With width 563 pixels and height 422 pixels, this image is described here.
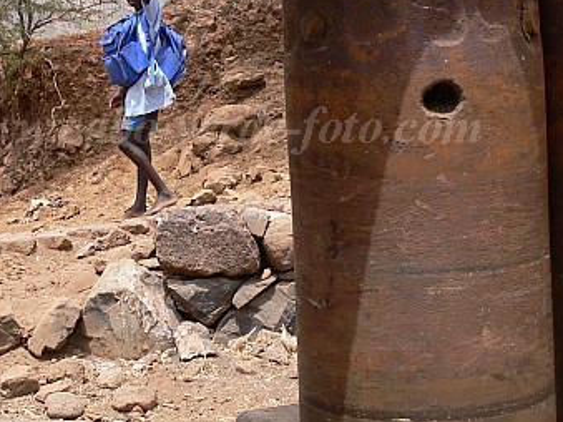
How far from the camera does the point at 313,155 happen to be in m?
2.62

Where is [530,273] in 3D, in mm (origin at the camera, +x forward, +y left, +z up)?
(2626, -586, -145)

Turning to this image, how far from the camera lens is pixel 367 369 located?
258cm

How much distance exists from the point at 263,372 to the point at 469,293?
12.6 ft

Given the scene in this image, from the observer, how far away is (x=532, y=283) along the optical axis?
263 centimetres

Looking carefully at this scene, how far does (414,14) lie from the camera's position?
2.48m

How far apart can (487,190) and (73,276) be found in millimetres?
4606

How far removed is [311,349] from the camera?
271 centimetres

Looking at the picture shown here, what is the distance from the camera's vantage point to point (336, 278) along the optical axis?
8.53 feet

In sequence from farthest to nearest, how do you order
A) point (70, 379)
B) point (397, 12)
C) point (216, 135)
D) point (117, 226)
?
point (216, 135) → point (117, 226) → point (70, 379) → point (397, 12)

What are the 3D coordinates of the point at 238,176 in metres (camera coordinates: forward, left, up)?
(9.52, 0.38, 0.30)

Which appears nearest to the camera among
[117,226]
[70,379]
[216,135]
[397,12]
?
[397,12]

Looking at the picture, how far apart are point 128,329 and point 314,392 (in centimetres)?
376

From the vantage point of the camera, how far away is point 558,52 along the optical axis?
2840 millimetres

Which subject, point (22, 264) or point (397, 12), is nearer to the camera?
point (397, 12)

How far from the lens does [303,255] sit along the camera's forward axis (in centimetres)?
271

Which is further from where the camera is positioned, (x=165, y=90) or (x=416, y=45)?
(x=165, y=90)

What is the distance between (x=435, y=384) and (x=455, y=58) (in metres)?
0.74

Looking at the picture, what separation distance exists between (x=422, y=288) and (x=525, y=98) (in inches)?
20.2

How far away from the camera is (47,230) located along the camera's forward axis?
25.6 ft

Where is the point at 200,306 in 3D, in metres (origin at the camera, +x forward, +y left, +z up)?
(6.74, 0.50, -0.59)

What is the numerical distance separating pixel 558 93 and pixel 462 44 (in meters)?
0.46

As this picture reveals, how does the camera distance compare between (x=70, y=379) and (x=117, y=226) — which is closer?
(x=70, y=379)
